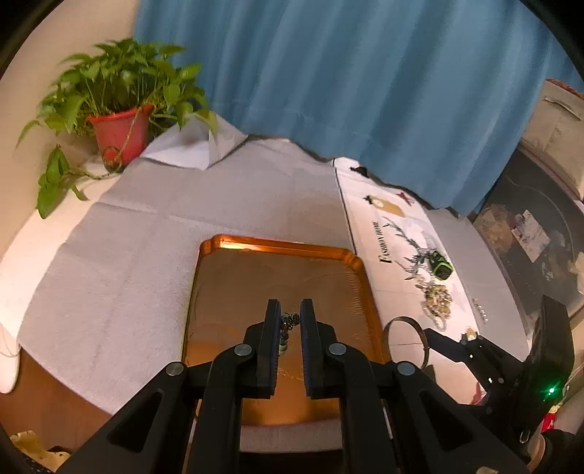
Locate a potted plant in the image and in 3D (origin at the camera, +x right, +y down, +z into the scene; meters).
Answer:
(119, 132), at (-0.338, -0.227, 0.303)

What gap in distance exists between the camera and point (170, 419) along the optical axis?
0.039m

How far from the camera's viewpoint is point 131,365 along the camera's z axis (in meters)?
0.177

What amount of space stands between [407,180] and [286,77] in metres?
0.467

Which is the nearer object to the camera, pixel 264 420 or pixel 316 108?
pixel 264 420

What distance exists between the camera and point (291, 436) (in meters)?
0.176

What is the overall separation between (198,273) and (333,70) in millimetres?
572

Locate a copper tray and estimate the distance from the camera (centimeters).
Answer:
[277,244], 34.6 centimeters

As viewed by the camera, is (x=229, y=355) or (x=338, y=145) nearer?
(x=229, y=355)

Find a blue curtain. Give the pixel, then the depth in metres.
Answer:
[347,83], 0.445 metres

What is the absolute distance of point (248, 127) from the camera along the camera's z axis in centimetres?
54.2

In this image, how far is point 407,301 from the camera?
1.155 feet

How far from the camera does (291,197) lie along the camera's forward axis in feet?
1.511

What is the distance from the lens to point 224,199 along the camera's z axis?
1.317 ft

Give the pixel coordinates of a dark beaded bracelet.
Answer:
(288, 325)

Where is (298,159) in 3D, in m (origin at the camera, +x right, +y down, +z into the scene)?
(0.021, -0.249, 0.601)

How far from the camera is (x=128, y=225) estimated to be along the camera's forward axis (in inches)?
11.80

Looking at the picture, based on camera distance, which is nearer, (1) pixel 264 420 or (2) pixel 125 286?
(1) pixel 264 420

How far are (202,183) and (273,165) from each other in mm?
198

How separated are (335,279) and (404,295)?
14.0cm

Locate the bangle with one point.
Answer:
[418,328]

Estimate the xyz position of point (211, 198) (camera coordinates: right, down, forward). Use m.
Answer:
(-0.148, -0.092, 0.394)
